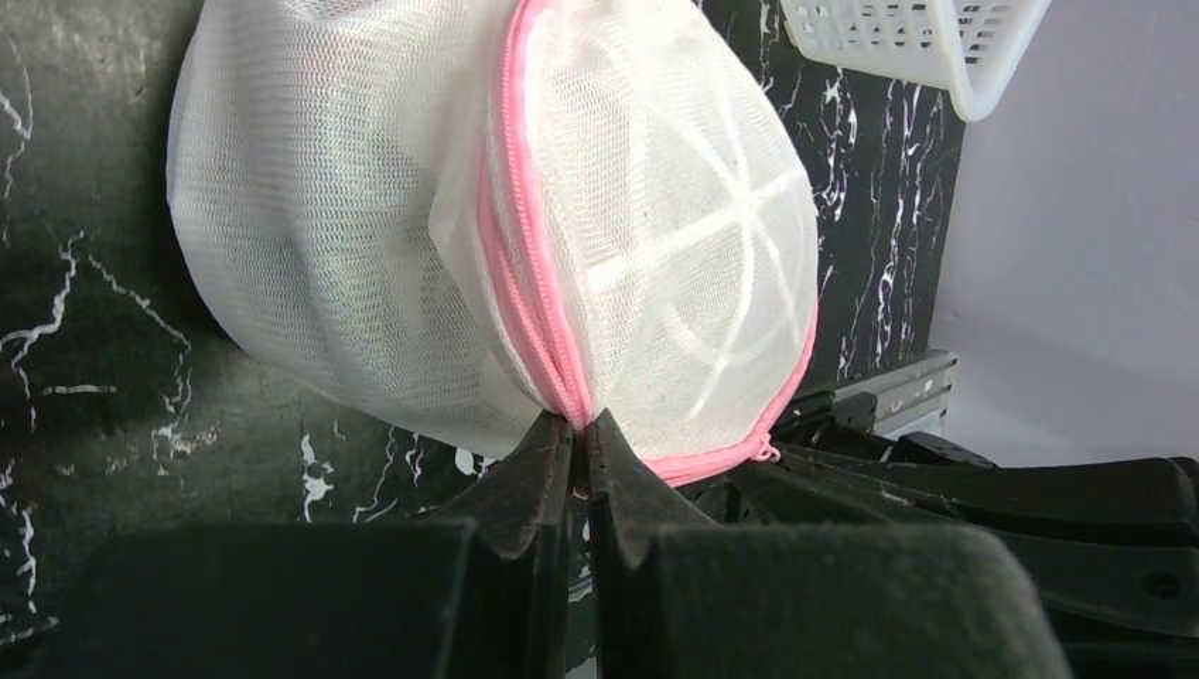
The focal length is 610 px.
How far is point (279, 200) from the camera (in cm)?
13.9
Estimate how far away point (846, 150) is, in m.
0.43
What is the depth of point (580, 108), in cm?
12.9
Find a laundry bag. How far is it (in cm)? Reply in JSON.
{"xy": [488, 190], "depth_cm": 11.8}
